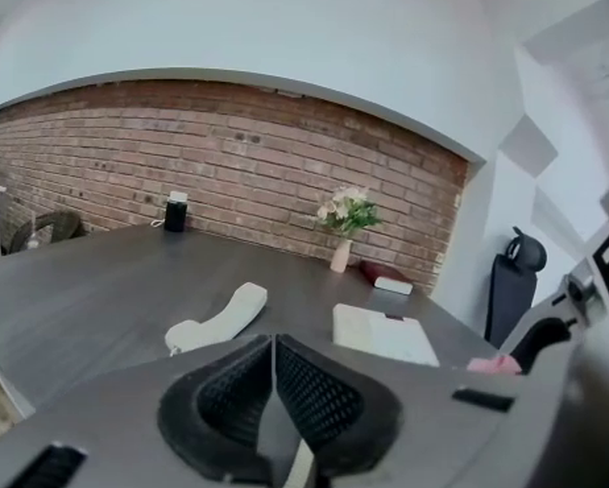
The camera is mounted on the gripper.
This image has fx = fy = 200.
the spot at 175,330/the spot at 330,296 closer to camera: The spot at 175,330.
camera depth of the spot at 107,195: 709 millimetres.
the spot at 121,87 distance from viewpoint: 596 millimetres.
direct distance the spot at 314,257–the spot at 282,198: 300 millimetres.
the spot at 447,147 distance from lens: 814 millimetres.
